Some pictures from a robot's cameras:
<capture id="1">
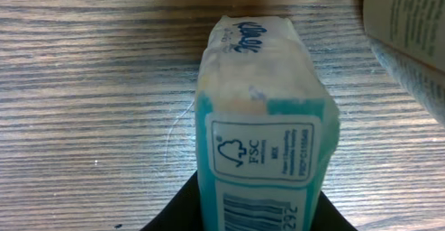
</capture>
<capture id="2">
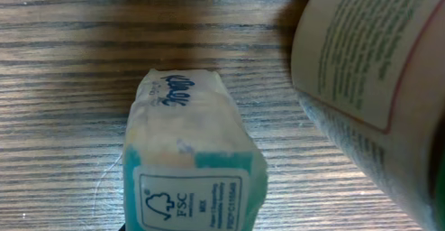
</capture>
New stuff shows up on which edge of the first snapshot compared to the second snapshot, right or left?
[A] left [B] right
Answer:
[A] left
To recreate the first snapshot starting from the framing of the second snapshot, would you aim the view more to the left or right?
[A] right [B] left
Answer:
[B] left
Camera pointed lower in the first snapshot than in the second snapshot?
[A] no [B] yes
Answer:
[B] yes
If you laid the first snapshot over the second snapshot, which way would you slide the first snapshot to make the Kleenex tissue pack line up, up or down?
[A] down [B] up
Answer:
[A] down
